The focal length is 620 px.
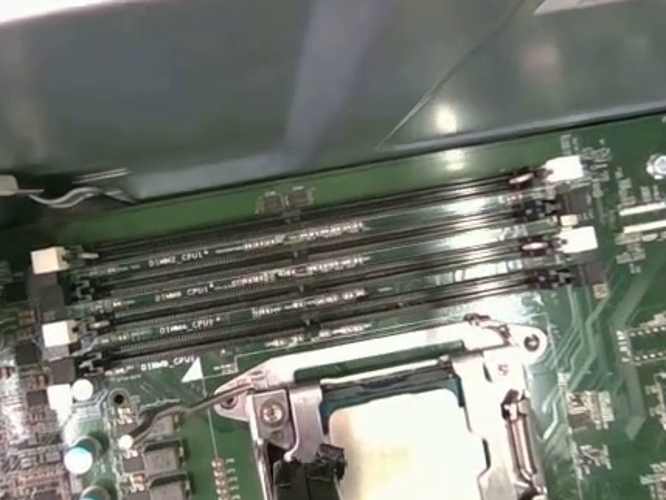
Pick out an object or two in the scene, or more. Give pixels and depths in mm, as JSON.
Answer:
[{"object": "thin socket lever", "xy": [180, 404], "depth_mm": 182}]

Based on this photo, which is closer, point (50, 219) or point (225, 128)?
point (225, 128)

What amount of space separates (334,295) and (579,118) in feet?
0.30

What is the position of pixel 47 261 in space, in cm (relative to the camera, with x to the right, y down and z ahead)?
(-7.8, 0.3, 16.2)

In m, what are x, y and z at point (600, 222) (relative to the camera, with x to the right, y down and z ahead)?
(0.083, -0.009, 0.203)

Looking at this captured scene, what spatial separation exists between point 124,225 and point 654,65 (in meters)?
0.14

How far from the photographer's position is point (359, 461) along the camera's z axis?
0.18 meters

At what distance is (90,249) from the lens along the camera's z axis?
179mm

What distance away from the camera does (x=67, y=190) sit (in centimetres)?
15.7

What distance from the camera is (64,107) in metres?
0.10

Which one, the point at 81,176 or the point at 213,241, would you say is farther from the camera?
the point at 213,241

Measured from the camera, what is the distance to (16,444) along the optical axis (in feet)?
0.57

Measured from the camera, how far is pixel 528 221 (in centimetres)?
19.4

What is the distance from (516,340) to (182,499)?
111 millimetres

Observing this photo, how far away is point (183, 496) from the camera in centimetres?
17.6

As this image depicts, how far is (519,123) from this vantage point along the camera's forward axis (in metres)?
0.18

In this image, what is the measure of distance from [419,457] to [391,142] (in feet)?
0.30

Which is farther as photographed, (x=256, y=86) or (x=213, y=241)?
(x=213, y=241)
